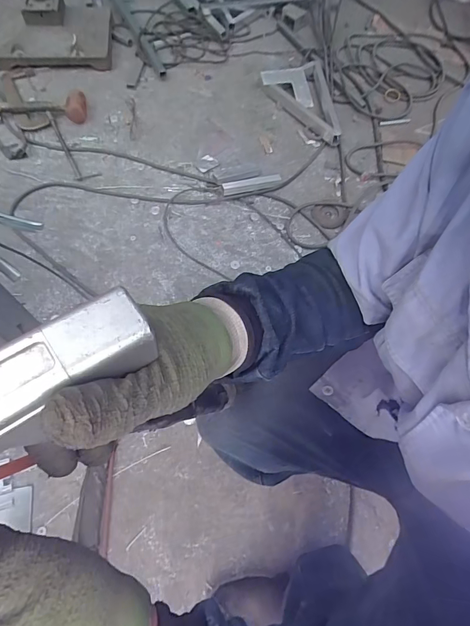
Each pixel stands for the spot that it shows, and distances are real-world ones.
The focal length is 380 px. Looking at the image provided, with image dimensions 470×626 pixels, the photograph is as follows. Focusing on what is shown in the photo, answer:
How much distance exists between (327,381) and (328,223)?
0.751m

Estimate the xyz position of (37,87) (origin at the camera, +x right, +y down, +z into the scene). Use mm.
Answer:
(-710, -812, 1359)

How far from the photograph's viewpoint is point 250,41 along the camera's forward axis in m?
1.663

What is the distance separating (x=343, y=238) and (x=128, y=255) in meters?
0.774

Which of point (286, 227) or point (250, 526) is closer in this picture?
point (250, 526)

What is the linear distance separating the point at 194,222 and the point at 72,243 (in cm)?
34.9

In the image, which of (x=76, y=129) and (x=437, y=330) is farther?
(x=76, y=129)

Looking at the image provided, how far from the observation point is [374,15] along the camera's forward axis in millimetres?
1877

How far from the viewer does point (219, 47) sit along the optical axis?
164.4 cm

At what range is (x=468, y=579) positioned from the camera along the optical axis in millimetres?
372

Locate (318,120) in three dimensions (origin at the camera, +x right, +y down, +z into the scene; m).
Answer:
(0.311, -0.721, 1.411)

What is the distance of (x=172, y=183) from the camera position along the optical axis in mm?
1204

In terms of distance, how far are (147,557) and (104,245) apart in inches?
30.05

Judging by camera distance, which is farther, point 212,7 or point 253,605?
point 212,7

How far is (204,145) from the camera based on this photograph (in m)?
1.293

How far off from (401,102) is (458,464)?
164.1 cm

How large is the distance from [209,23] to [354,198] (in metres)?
1.155

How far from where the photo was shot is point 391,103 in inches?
58.82

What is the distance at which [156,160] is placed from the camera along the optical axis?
4.104 ft

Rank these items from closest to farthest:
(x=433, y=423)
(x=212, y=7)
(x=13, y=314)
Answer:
1. (x=433, y=423)
2. (x=13, y=314)
3. (x=212, y=7)

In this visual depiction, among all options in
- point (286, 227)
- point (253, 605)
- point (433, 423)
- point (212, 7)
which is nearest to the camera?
point (433, 423)

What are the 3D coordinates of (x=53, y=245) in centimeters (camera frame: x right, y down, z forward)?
(-50.1, -18.7, 104.3)

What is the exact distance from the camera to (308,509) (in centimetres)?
79.5
